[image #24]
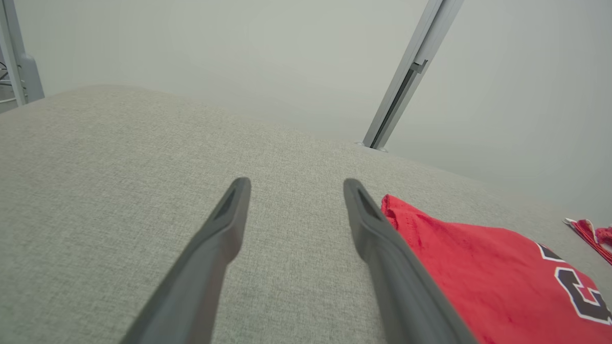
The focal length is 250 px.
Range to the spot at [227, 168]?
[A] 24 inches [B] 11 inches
[B]
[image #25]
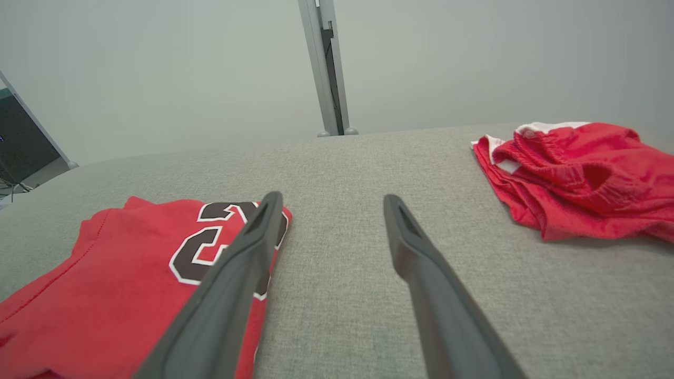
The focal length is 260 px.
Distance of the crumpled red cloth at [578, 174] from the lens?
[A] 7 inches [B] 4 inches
[A]
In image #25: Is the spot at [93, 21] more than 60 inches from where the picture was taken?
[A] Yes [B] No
[B]
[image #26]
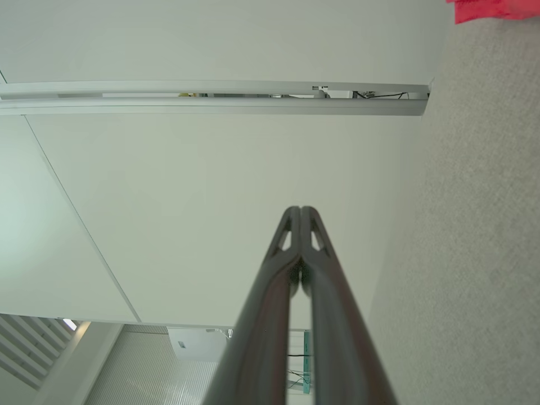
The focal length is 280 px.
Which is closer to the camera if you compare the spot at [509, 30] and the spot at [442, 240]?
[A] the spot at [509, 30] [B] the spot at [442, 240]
[A]
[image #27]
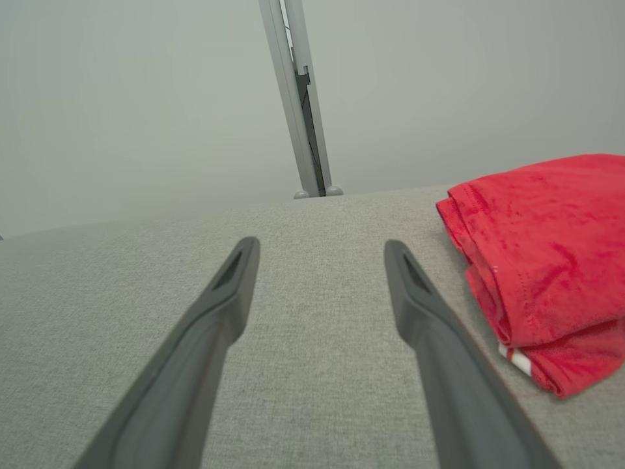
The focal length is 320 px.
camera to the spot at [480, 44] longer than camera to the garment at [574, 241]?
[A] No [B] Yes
[B]
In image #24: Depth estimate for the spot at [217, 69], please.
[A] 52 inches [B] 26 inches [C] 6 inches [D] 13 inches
[B]
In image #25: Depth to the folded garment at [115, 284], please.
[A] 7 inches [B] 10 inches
[A]
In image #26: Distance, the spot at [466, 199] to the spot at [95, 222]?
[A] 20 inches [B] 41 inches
[B]
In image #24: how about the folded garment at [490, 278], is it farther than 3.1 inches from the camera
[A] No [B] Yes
[B]
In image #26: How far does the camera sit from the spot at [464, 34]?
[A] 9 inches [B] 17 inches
[A]
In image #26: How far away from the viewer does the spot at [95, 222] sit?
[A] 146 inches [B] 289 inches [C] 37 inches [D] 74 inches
[C]
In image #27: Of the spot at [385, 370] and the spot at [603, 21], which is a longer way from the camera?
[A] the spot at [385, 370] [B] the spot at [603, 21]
[B]
